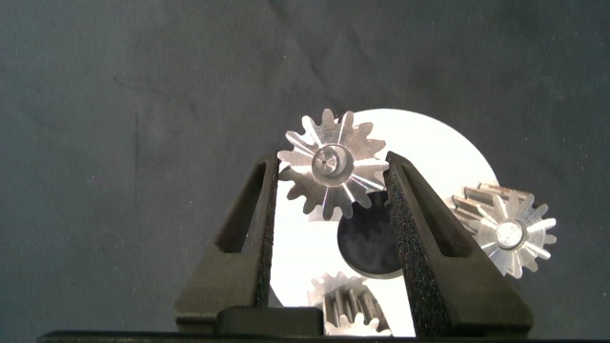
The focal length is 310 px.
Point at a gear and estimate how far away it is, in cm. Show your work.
Pixel: (331, 160)
Opposite edges: (328, 109), (336, 205)
Size in the image = sqrt((336 - 328)**2 + (205 - 109)**2) = 96 px
Physical size ~ 3.4 cm
Distance = focal length * physical size / size in the image = 310 * 3.4 / 96 = 11.0 cm
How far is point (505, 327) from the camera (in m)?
0.062
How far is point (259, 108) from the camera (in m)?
0.172
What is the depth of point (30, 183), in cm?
17.8
